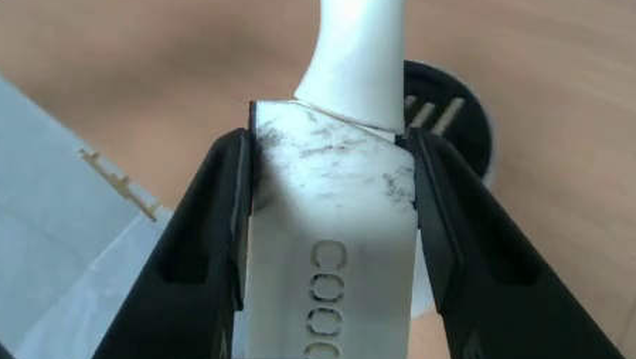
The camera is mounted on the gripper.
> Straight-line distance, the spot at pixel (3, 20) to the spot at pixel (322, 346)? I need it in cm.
The spot at pixel (322, 346) lies at a distance from the spot at pixel (3, 20) of about 103.7 cm.
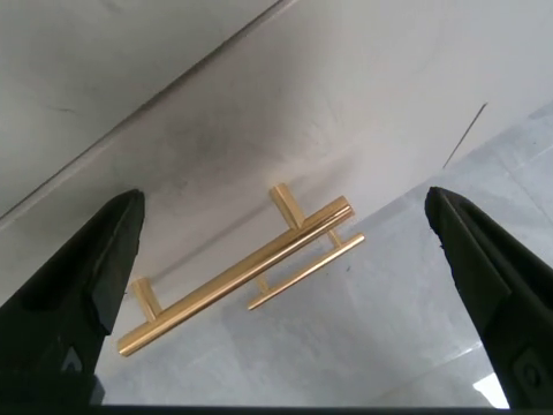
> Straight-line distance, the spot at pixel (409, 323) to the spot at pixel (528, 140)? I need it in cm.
The spot at pixel (528, 140) lies at a distance from the spot at pixel (409, 323) of about 34.0 cm.
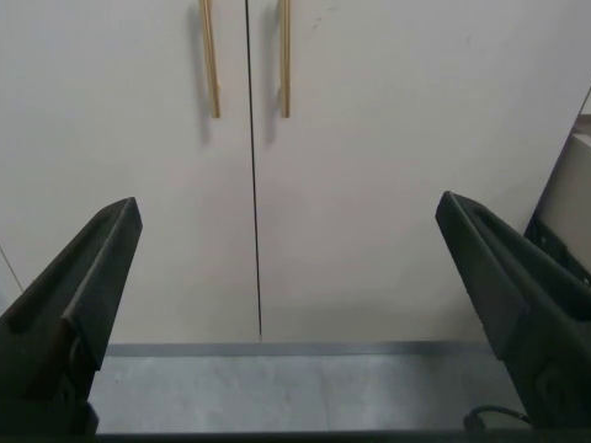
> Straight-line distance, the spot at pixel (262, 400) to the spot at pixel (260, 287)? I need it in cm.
The spot at pixel (260, 287) lies at a distance from the spot at pixel (262, 400) of about 28.2 cm.
